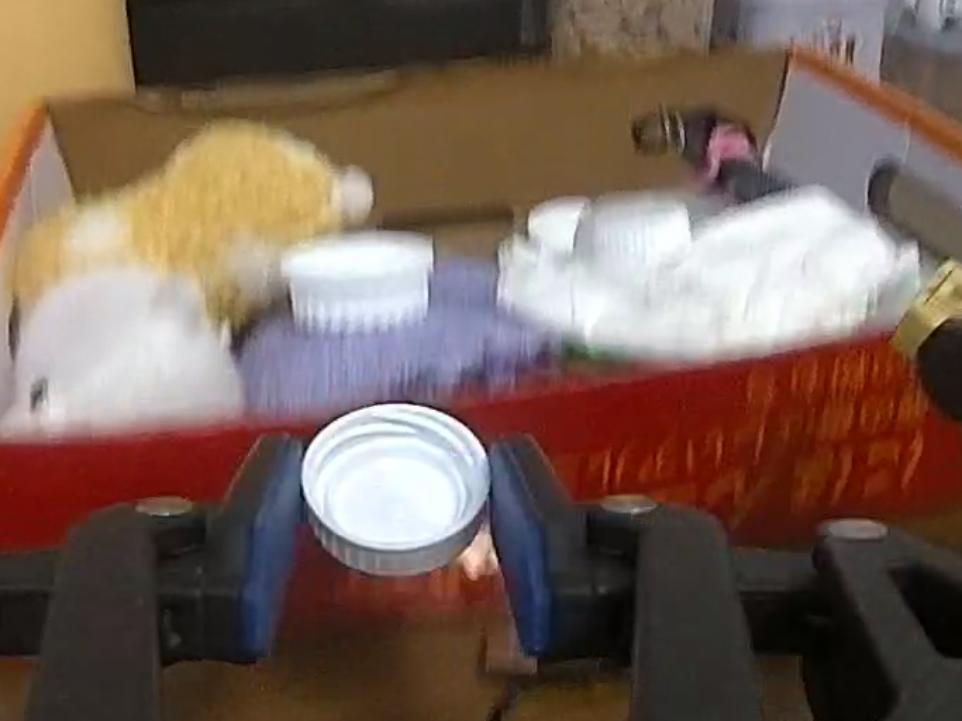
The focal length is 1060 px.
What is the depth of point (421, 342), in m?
0.263
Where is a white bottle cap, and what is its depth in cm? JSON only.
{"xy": [393, 479], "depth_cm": 14.8}
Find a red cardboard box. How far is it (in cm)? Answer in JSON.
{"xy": [793, 441], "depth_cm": 23.4}
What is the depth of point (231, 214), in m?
0.294
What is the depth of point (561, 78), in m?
0.429
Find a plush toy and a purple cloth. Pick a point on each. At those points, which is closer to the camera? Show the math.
Plush toy: pixel (213, 218), depth: about 29.2 cm
Purple cloth: pixel (300, 371), depth: about 25.7 cm
Compare the depths: 25.7 < 29.2
Closer: purple cloth
